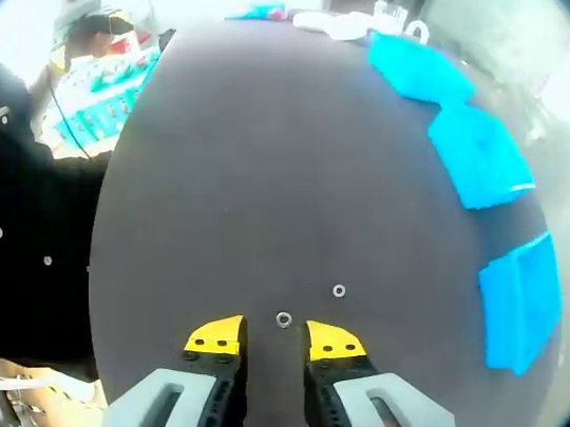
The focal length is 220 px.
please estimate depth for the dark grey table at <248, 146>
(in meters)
approx. 0.186 m
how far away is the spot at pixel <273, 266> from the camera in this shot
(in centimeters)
approx. 14.8 cm
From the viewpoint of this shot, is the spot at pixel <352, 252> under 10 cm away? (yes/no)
no
